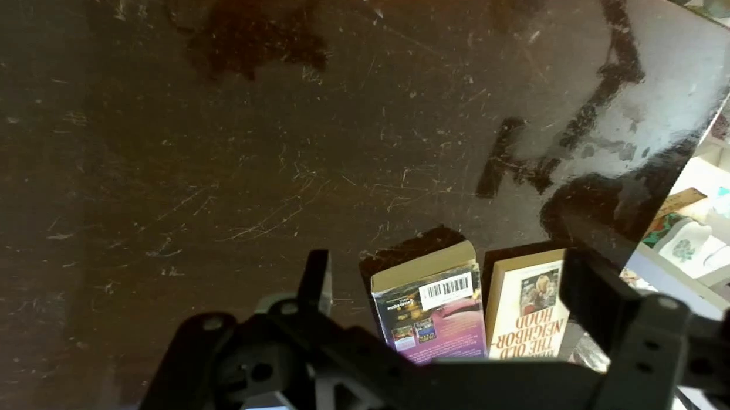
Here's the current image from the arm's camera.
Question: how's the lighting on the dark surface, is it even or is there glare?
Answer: it's uneven, with a bright glare toward the upper right and darker areas on the left.

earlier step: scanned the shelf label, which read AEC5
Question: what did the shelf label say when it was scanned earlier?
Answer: the shelf label read AEC5.

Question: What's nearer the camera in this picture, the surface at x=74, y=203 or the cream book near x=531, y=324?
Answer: the surface at x=74, y=203

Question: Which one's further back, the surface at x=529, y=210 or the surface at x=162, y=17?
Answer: the surface at x=529, y=210

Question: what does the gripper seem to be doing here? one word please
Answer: grasping

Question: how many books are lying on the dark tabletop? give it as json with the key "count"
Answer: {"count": 2}

